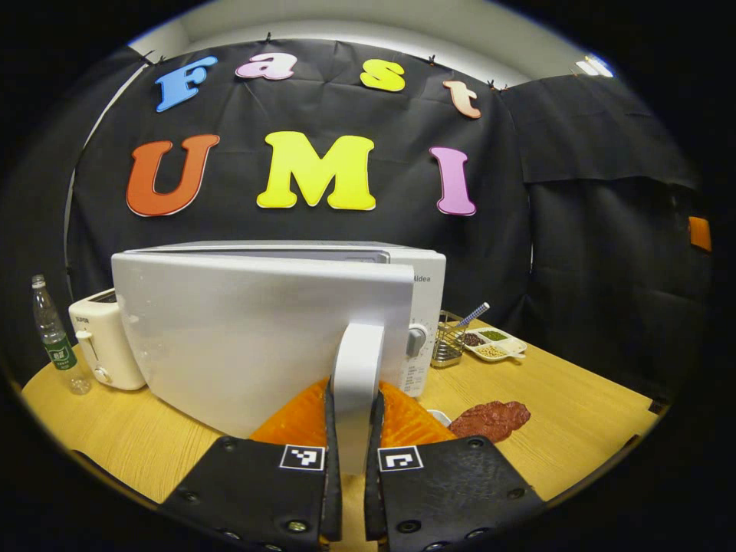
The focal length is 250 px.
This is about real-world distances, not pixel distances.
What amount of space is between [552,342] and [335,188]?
1.000 meters

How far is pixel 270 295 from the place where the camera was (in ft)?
0.426

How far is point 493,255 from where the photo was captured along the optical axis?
0.807 meters

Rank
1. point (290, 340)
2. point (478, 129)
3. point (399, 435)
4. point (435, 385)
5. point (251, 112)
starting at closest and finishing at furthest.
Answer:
point (399, 435), point (290, 340), point (435, 385), point (251, 112), point (478, 129)

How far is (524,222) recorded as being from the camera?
0.832 metres

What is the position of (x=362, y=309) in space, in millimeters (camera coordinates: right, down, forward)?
(-3, 20, 129)

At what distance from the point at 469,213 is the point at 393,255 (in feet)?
2.064

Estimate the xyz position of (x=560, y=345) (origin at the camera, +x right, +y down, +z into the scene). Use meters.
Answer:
(0.747, 0.296, 0.695)

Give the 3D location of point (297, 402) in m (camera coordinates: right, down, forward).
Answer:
(-0.034, 0.071, 0.102)

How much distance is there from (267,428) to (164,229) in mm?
693

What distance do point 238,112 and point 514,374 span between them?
1.053 metres

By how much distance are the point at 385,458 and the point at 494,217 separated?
0.926m

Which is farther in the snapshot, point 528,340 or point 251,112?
point 528,340

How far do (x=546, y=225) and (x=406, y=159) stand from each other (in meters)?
0.611

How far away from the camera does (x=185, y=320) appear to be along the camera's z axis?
13.7cm

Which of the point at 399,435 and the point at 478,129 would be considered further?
the point at 478,129

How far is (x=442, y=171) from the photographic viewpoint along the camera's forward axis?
711 millimetres

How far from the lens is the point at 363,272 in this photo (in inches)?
5.08

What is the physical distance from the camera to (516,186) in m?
0.812

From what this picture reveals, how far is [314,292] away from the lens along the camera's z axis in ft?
0.422

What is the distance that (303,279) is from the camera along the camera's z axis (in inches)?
5.03

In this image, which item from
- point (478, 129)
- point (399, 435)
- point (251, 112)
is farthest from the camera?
point (478, 129)
